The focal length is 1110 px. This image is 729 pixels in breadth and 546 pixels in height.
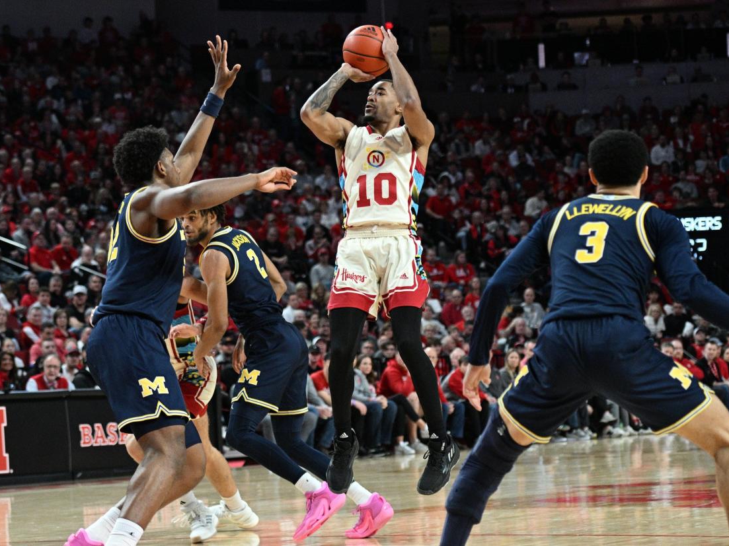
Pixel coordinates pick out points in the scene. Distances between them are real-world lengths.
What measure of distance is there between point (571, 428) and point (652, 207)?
13.3m

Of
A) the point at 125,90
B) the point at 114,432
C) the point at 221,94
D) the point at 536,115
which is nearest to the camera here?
the point at 221,94

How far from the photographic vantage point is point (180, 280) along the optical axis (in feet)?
18.4

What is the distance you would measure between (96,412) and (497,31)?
2275 cm

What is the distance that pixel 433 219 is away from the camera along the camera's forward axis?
75.4 ft

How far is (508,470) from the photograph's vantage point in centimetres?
457

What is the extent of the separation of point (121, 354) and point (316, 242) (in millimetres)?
14351

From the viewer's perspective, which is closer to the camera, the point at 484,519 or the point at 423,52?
the point at 484,519

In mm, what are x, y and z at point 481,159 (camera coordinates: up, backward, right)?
(2716, -26491, 2795)

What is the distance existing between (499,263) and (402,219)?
48.5 ft

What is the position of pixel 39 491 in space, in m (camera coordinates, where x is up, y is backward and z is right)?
(-2.27, -11.55, -3.37)

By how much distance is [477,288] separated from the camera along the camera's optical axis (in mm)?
19373

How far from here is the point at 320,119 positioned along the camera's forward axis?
22.9 ft

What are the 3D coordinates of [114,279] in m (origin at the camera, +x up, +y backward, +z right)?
(-0.03, -5.47, -1.23)

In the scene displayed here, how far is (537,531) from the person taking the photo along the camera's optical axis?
6253 millimetres

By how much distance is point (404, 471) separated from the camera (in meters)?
11.9

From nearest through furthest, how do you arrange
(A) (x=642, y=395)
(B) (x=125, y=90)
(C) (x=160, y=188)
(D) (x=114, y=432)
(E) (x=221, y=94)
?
(A) (x=642, y=395), (C) (x=160, y=188), (E) (x=221, y=94), (D) (x=114, y=432), (B) (x=125, y=90)

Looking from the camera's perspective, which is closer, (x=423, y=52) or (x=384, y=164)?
(x=384, y=164)

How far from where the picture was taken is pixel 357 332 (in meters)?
6.67

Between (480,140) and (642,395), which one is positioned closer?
(642,395)

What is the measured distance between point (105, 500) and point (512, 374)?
788 centimetres

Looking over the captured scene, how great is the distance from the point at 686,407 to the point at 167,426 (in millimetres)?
2360

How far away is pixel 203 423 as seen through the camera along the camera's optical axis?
7225 millimetres
